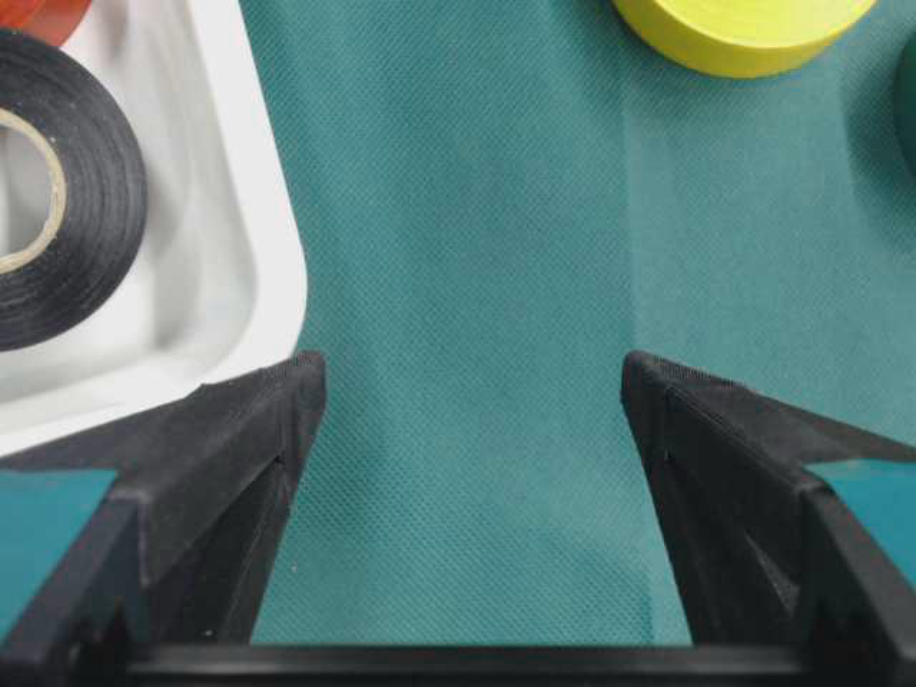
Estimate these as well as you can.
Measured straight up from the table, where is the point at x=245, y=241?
It's 0.037 m up.

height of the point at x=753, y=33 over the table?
Its height is 0.019 m.

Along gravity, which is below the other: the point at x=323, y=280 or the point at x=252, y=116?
The point at x=323, y=280 is lower.

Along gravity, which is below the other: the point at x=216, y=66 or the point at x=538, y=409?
The point at x=538, y=409 is lower.

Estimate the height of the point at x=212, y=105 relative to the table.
It's 0.040 m up.

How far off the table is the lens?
It's 0.221 m up.

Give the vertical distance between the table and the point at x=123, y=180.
Its height is 0.028 m.

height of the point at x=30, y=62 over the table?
It's 0.035 m up.

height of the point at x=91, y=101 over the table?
It's 0.032 m up.

